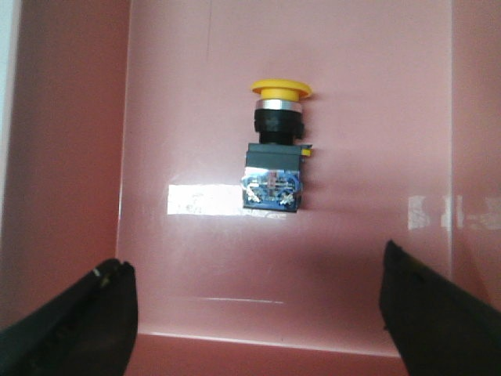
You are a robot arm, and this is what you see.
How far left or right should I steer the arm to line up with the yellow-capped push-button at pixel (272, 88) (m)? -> 0.011m to the right
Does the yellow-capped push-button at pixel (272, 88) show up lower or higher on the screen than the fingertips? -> Higher
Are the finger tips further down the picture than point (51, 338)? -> No
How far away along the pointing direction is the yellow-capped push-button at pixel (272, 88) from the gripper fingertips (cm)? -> Roughly 14.3cm
